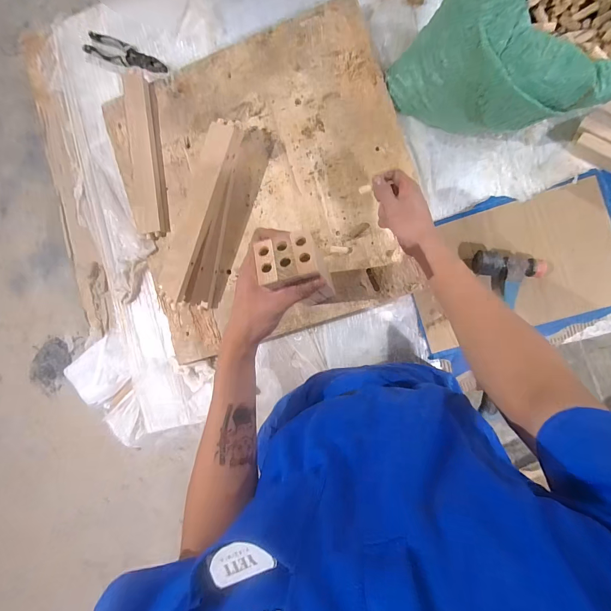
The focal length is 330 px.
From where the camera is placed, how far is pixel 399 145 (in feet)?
2.125

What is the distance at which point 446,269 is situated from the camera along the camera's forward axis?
437 mm

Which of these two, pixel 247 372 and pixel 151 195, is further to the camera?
pixel 151 195

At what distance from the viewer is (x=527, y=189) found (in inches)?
25.26

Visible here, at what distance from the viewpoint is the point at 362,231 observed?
64.9 centimetres

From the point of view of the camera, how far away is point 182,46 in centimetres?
73.9

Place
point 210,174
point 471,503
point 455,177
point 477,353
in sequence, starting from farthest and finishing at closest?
point 455,177
point 210,174
point 477,353
point 471,503

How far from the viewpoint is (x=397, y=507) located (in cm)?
22.5

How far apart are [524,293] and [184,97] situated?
31.50 inches

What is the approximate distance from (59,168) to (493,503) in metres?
0.998

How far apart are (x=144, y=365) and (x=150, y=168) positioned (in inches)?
17.13

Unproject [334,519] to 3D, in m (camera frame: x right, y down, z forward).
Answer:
(0.021, 0.153, 0.234)

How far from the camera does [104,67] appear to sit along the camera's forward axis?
748 mm

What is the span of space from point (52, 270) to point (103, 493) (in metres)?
1.168

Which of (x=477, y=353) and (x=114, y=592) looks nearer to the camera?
(x=114, y=592)

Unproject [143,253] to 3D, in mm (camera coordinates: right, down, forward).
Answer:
(-350, -112, 708)

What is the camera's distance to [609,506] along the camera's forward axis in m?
0.193

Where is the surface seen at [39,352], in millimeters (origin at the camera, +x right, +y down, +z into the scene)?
(-1338, 235, 1647)

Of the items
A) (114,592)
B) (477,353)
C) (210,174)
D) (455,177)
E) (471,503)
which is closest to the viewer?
(471,503)

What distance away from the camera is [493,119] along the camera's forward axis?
53.4cm

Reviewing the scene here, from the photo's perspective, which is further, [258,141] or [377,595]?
[258,141]

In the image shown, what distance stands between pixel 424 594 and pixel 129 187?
812 millimetres

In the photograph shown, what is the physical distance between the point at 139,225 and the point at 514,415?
74.1 cm
